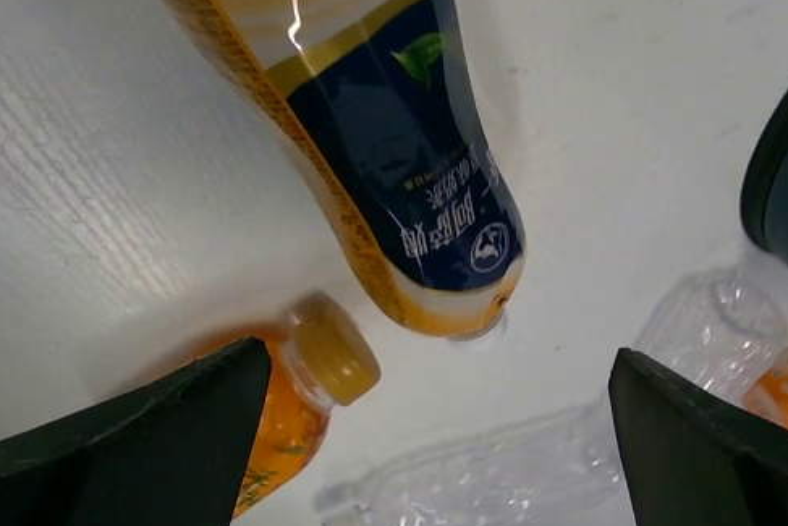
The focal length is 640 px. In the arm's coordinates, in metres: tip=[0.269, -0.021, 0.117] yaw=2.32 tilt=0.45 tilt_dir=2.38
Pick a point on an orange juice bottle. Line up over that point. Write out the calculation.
Orange juice bottle: at (324, 364)
Going straight down, the gripper lands at: (367, 222)
Gap right in the image ≈ -0.020 m
Gap up in the image ≈ -0.089 m
Image right, in the arm's axes = (cos(yaw), sin(yaw)) = (cos(2.32), sin(2.32)) = (-0.681, 0.732)
Image up, in the arm's axes = (-sin(yaw), cos(yaw)) = (-0.732, -0.681)
Move = gap right × image right + gap up × image up = -0.020 × (-0.681, 0.732) + (-0.089) × (-0.732, -0.681) = (0.079, 0.046) m
Target = tip + move = (0.269, -0.021) + (0.079, 0.046) = (0.348, 0.025) m
Distance to move = √(0.079² + 0.046²) = 0.091 m
Already lined up (within 0.02 m)? 0.091 ≥ 0.02, so no
